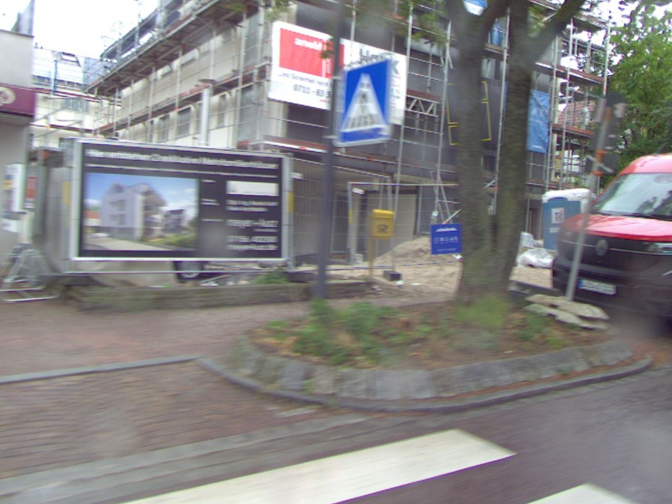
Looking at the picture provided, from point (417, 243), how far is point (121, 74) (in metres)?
18.7

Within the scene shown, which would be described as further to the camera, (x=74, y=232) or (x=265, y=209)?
(x=265, y=209)

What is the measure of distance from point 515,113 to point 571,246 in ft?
5.48

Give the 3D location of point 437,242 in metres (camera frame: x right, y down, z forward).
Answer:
(2.43, -0.24, 15.02)

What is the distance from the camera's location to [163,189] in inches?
340

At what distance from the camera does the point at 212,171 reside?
8.99 m

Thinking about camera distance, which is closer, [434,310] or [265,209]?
[434,310]

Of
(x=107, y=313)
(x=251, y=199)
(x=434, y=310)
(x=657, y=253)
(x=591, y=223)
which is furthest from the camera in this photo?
(x=251, y=199)

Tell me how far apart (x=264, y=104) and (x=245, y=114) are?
1878 millimetres

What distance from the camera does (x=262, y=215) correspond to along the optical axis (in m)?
9.37

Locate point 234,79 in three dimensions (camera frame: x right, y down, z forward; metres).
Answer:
(-3.34, -5.47, 19.28)

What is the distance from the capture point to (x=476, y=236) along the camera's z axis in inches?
297

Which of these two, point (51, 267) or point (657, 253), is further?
point (51, 267)

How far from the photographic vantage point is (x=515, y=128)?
7580 millimetres

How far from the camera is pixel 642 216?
8.41 m

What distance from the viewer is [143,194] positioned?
27.8 feet

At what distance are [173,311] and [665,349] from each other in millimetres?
5896

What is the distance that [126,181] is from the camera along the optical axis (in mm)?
8370

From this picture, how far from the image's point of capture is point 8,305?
7359 mm

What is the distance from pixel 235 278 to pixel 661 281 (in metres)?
5.67

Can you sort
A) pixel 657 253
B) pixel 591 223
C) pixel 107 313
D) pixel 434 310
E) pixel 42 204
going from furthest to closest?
pixel 42 204 → pixel 591 223 → pixel 657 253 → pixel 107 313 → pixel 434 310

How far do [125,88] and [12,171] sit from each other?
23.2m

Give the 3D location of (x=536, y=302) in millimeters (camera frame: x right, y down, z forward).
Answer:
(2341, 561, 7422)
